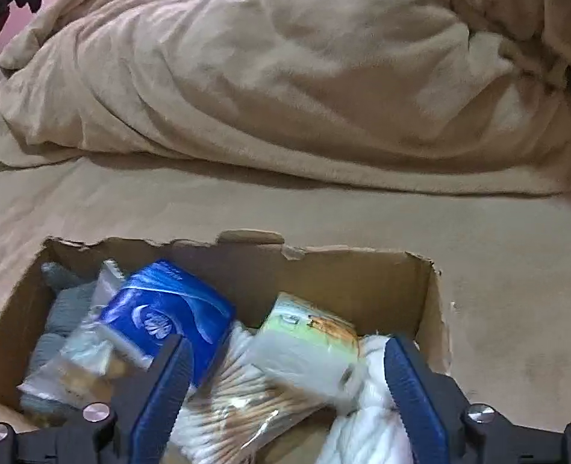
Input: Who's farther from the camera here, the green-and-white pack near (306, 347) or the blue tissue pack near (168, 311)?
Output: the blue tissue pack
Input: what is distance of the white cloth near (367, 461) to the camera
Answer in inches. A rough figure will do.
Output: 5 inches
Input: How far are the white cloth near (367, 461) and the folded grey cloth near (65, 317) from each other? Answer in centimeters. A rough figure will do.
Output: 19 centimeters
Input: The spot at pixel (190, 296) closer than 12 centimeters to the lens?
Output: no
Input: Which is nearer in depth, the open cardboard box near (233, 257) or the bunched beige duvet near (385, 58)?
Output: the open cardboard box
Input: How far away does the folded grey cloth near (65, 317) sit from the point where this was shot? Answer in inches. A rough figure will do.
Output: 8 inches
